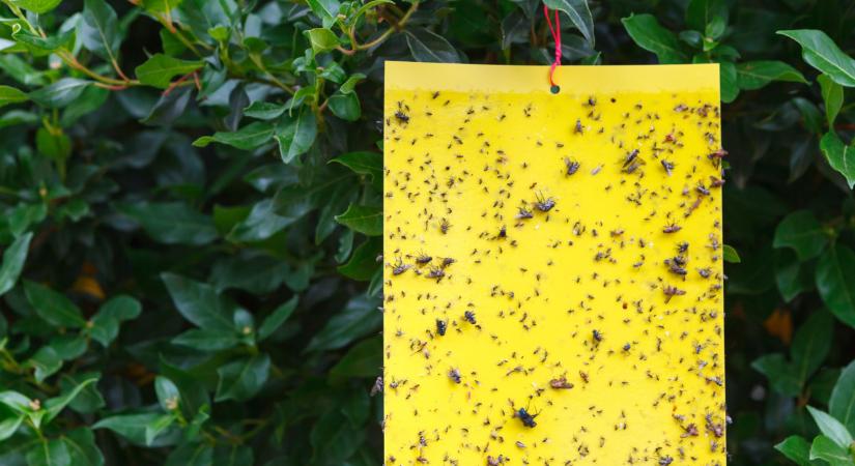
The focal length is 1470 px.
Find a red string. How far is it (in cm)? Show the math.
Position in the image: (556, 38)
Edges: (545, 5), (554, 84)
Size in pixels = √((554 − 545)² + (84 − 5)²) = 80 px
True size ≈ 3.6 cm
Depth = focal length × true size ÷ size in pixels = 1470 × 3.6 ÷ 80 = 66.2 cm
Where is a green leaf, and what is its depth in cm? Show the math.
Position in the image: (172, 223)
Edges: (117, 207), (217, 234)
Size in pixels = √((217 − 117)² + (234 − 207)²) = 104 px
True size ≈ 6.0 cm
Depth = focal length × true size ÷ size in pixels = 1470 × 6.0 ÷ 104 = 84.8 cm
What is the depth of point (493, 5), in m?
0.715
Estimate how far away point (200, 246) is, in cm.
88.7
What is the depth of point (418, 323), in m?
0.633
